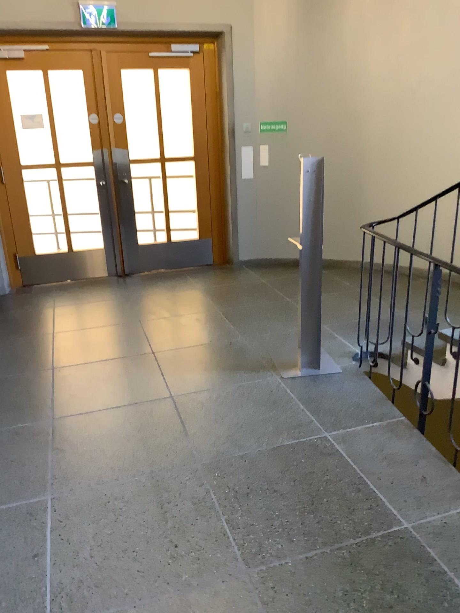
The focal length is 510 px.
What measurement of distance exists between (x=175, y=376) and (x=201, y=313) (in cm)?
112

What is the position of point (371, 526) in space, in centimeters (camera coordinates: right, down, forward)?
(57, 91, 204)

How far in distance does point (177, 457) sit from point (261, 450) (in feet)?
1.37

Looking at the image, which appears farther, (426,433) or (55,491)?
(426,433)

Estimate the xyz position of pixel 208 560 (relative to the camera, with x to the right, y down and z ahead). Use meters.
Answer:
(-0.08, 0.98, 1.92)

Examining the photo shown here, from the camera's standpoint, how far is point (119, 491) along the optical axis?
228cm

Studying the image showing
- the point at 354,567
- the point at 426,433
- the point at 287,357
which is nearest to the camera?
the point at 354,567

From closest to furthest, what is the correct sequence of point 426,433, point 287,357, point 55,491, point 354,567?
point 354,567 < point 55,491 < point 426,433 < point 287,357

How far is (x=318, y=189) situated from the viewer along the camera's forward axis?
10.1ft

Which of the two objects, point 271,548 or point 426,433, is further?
point 426,433

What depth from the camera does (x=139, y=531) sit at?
2.06 metres

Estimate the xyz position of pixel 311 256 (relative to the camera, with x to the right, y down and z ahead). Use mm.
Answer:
(510, -269, 3150)

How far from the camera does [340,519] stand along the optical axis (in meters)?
2.08

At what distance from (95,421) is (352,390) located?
151cm

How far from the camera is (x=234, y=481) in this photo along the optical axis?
2328 mm

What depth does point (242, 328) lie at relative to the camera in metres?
4.04

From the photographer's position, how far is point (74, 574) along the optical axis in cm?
187

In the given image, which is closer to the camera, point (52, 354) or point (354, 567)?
point (354, 567)

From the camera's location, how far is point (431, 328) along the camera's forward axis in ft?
8.27

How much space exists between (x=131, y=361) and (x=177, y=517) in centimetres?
157

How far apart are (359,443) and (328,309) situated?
6.12 ft

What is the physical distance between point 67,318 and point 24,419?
162cm

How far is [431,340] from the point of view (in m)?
2.51
